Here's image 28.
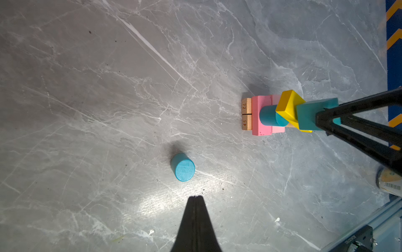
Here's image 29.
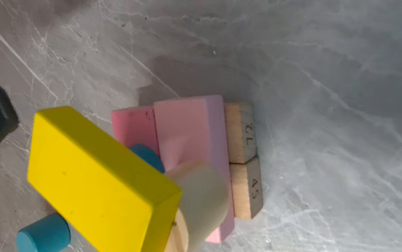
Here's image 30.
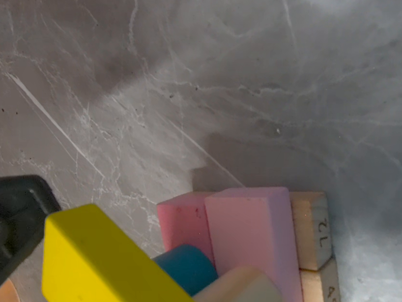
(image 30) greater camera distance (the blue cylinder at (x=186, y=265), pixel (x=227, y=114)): Pixel (x=227, y=114).
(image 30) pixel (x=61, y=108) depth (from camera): 25.5 cm.
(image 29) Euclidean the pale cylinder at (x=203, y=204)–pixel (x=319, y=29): 8.0 cm.
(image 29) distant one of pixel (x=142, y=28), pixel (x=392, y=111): Pixel (x=142, y=28).
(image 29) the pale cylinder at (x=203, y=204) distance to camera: 11.8 cm.
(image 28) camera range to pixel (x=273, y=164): 27.8 cm.
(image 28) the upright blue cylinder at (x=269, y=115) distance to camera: 20.6 cm.
